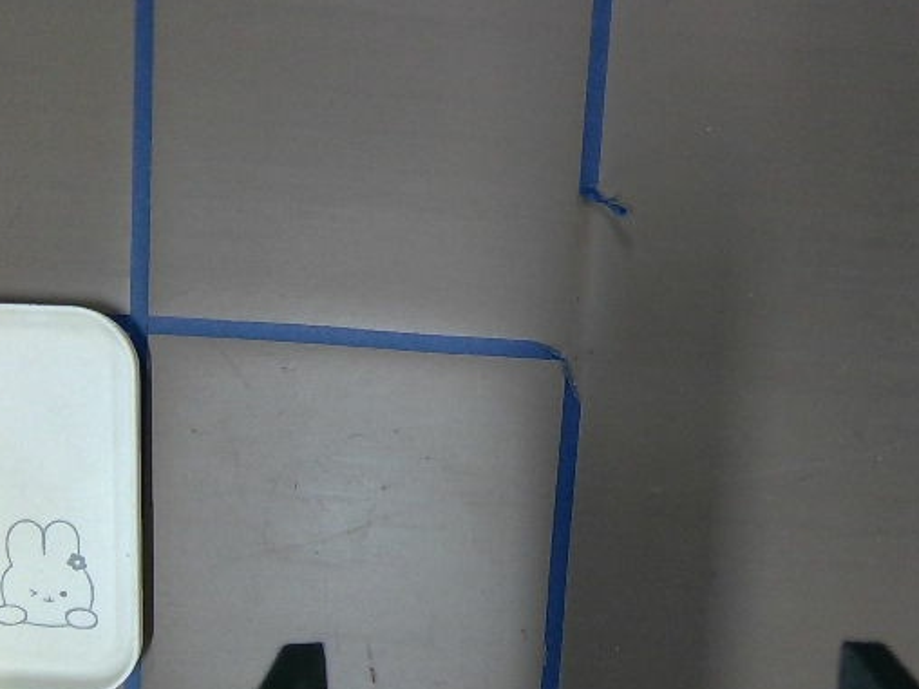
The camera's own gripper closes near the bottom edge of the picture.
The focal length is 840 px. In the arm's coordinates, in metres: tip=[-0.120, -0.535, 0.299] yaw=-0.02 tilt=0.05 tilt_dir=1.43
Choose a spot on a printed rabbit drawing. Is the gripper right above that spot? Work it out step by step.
Printed rabbit drawing: at (47, 590)
Spot straight below the gripper: (549, 424)
Offset right in the image ≈ -0.289 m
Offset up in the image ≈ -0.090 m
Image right, in the arm's axes = (cos(yaw), sin(yaw)) = (cos(-0.02), sin(-0.02)) = (1.000, -0.020)
Image up, in the arm's axes = (-sin(yaw), cos(yaw)) = (0.020, 1.000)
Move = offset right × image right + offset up × image up = -0.289 × (1.000, -0.020) + (-0.090) × (0.020, 1.000) = (-0.291, -0.084) m
New position = tip + move = (-0.120, -0.535) + (-0.291, -0.084) = (-0.411, -0.619) m
Length of the move = √((-0.291)² + (-0.084)²) = 0.303 m
Lined up (within 0.02 m)? 0.303 ≥ 0.02, so no
